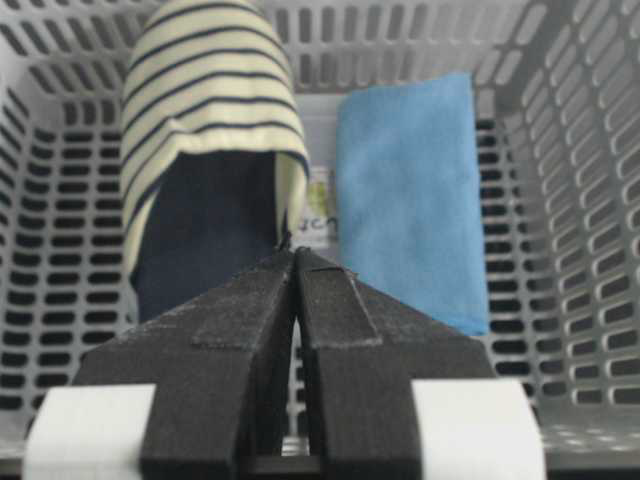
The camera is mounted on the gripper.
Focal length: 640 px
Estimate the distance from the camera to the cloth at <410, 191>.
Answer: Along the camera's viewing axis, the cloth at <410, 191> is 35.2 cm out.
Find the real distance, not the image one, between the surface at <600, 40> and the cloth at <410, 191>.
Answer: Taking depth into account, the surface at <600, 40> and the cloth at <410, 191> are 14.3 cm apart.
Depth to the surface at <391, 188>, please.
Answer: From the viewpoint of this photo, the surface at <391, 188> is 35.5 cm away.
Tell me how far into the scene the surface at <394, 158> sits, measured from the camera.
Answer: The surface at <394, 158> sits 35.9 cm from the camera.
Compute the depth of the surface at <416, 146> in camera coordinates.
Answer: Along the camera's viewing axis, the surface at <416, 146> is 35.8 cm out.
